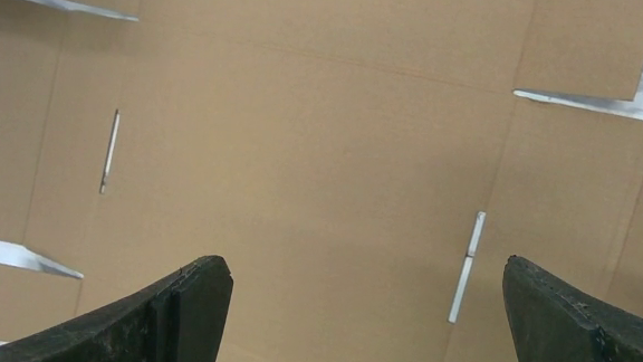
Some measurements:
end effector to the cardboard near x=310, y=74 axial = 15.8cm.
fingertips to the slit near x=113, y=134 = 26.7cm.
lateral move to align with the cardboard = 3.6cm left.
